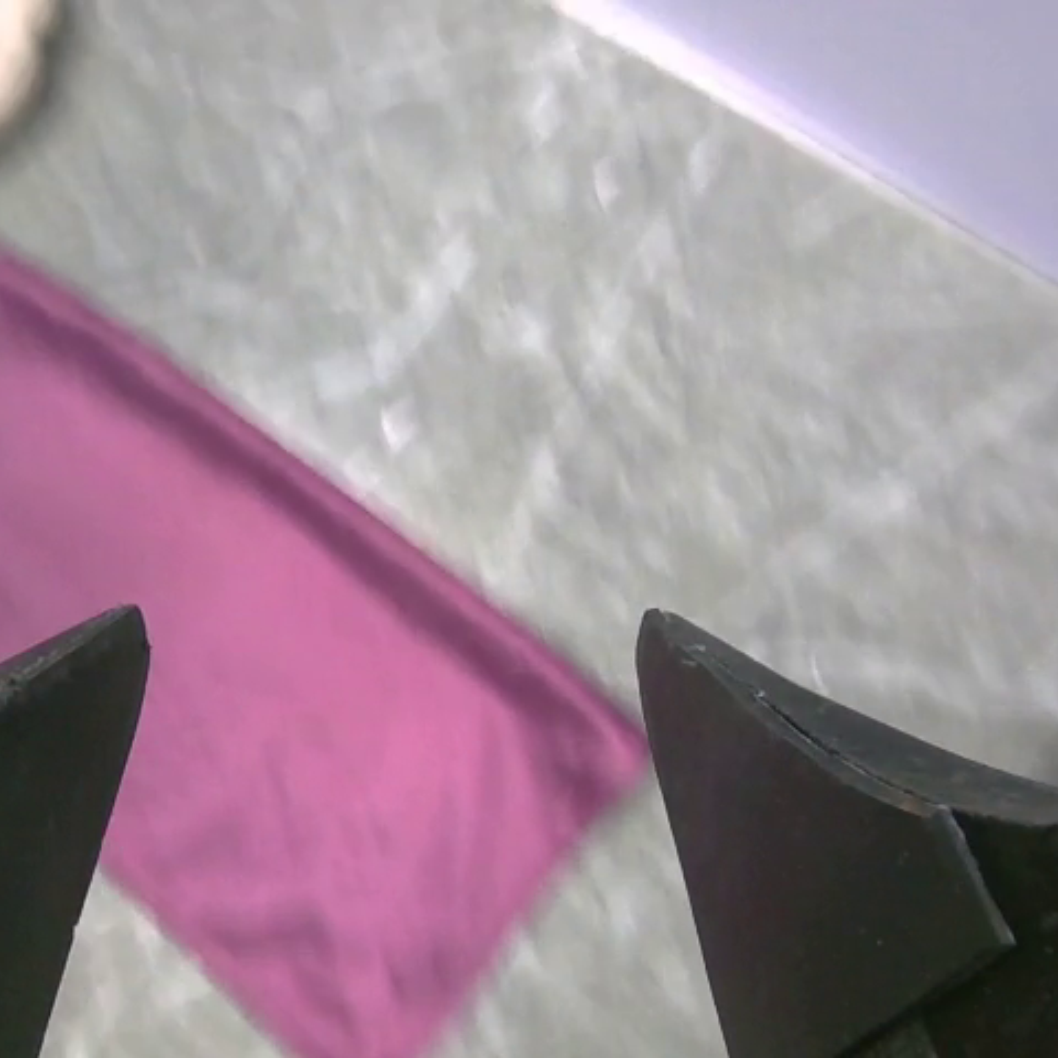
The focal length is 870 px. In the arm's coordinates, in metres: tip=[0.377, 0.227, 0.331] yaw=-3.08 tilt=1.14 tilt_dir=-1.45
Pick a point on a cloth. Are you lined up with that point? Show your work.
Cloth: at (369, 770)
Going straight down, the gripper lands at: (493, 715)
Offset right in the picture ≈ -0.066 m
Offset up in the picture ≈ -0.028 m
Picture right, in the arm's axes = (cos(yaw), sin(yaw)) = (cos(-3.08), sin(-3.08)) = (-0.998, -0.062)
Picture up, in the arm's axes = (-sin(yaw), cos(yaw)) = (0.062, -0.998)
Move = offset right × picture right + offset up × picture up = -0.066 × (-0.998, -0.062) + (-0.028) × (0.062, -0.998) = (0.064, 0.032) m
Target = tip + move = (0.377, 0.227) + (0.064, 0.032) = (0.441, 0.259) m
Length of the move = √(0.064² + 0.032²) = 0.072 m
Lined up (within 0.02 m)? 0.072 ≥ 0.02, so no
